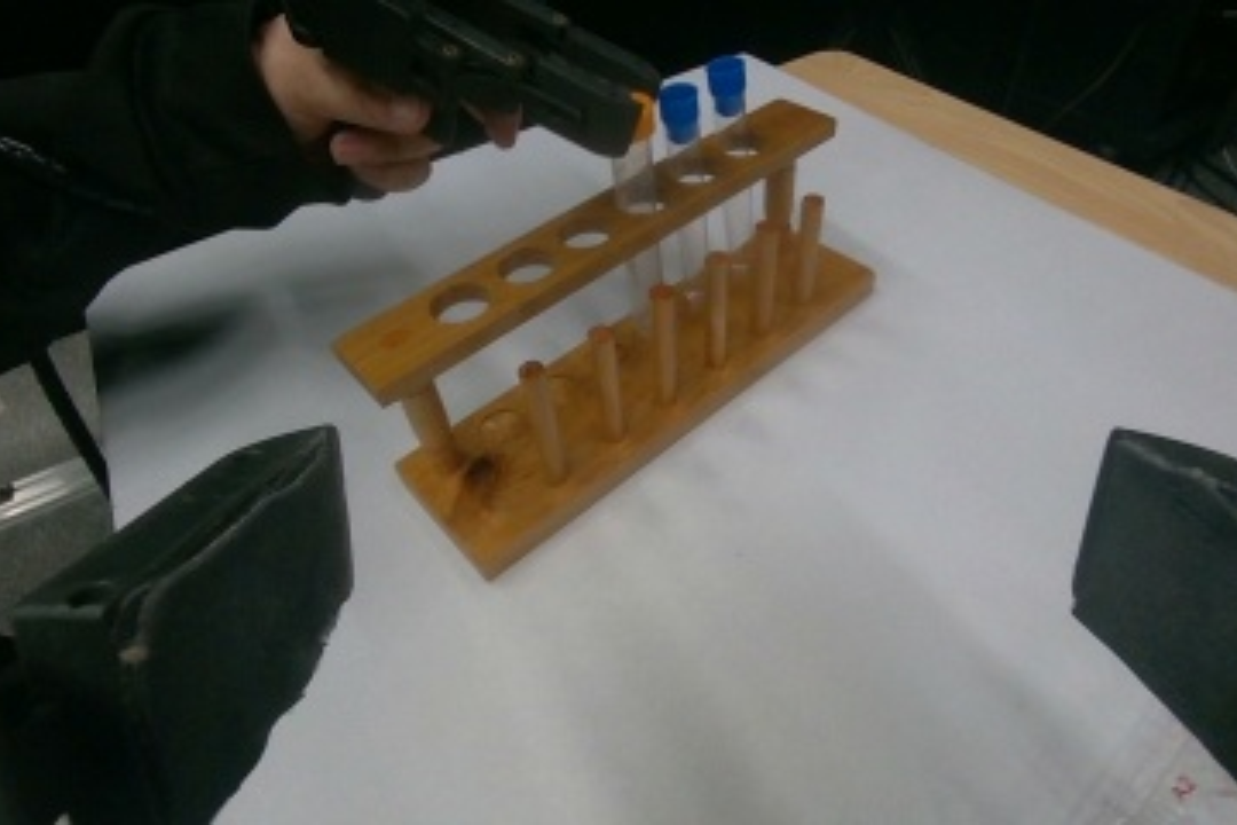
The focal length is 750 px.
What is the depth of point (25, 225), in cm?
31.0
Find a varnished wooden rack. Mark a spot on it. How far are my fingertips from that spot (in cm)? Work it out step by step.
Where the fingertips would meet: pixel (693, 455), depth ~ 11.2 cm
Varnished wooden rack: pixel (506, 472), depth ~ 30.4 cm
Forward = object depth - fingertip depth = 30.4 - 11.2 = 19.2 cm
Right of the fingertips ~ -6.1 cm
Down from the fingertips ~ 1.8 cm
Distance = sqrt(forward**2 + right**2 + down**2) = sqrt(19.2**2 + (-6.1)**2 + 1.8**2) = 20.2 cm
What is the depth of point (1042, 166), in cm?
48.8
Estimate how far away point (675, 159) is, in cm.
32.2
